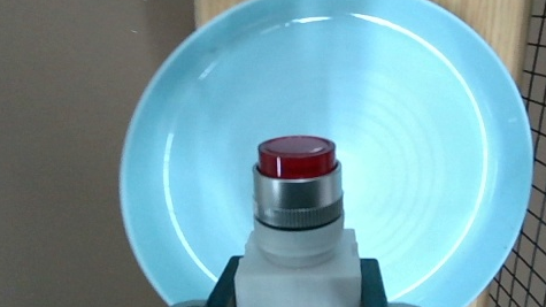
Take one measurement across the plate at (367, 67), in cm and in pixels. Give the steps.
Physical size ≈ 17.8 cm
Edges: (128, 131), (531, 164)
Apparent size = √((531 − 128)² + (164 − 131)²) = 404 px
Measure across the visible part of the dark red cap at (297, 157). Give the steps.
Physical size ≈ 2.2 cm
Edges: (259, 157), (335, 157)
Apparent size = 335 − 259 = 76 px
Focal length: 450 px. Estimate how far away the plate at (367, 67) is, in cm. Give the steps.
Distance from the camera = focal length × physical size ÷ apparent size = 450 × 17.8 ÷ 404 = 19.8 cm
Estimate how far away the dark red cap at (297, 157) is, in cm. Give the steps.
Distance from the camera = focal length × physical size ÷ apparent size = 450 × 2.2 ÷ 76 = 13.0 cm
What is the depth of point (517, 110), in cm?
19.9
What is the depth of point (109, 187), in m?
0.36
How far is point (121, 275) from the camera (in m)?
0.39
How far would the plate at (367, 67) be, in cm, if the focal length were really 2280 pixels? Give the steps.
Distance from the camera = focal length × physical size ÷ apparent size = 2280 × 17.8 ÷ 404 = 100.5 cm
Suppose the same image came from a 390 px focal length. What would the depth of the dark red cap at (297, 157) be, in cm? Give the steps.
Distance from the camera = focal length × physical size ÷ apparent size = 390 × 2.2 ÷ 76 = 11.3 cm
